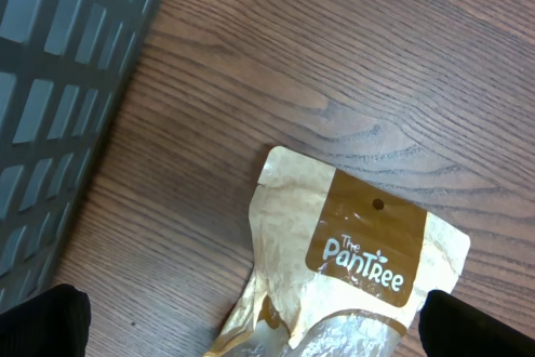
Operator: To push the brown Pantree pouch near (356, 251) out of the shot without it ever being centred, should the camera turn left or right?
Robot: Left.
Operator: Gust hitting the grey plastic basket near (23, 51) on its centre-facing side: would it move left or right in the photo?
Robot: Left.
